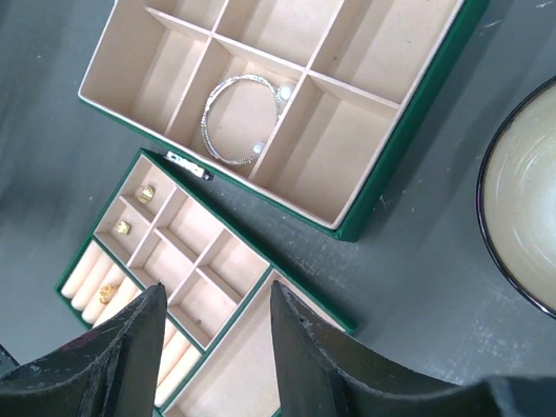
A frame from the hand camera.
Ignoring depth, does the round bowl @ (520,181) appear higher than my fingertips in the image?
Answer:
Yes.
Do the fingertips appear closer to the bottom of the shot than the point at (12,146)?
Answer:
Yes.
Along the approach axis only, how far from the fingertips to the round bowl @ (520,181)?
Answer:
7.9 cm.
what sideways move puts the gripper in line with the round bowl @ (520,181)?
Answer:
15.7 cm to the right.
